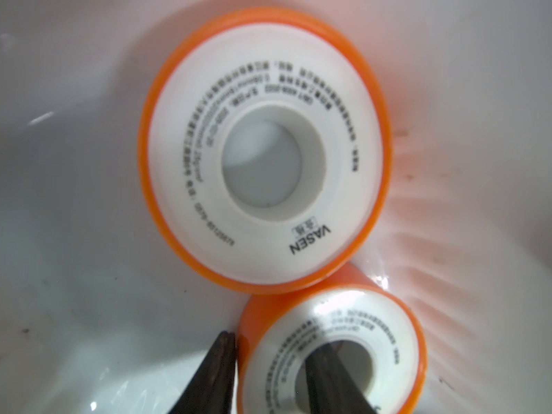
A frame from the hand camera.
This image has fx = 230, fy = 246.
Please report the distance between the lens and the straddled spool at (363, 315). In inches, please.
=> 2.9 in
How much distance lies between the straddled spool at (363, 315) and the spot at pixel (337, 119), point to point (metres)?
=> 0.057 m
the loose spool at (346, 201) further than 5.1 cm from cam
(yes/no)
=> yes
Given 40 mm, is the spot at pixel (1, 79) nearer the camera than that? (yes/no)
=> no
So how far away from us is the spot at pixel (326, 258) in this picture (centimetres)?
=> 7.3 cm
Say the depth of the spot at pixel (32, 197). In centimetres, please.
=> 7.5 cm
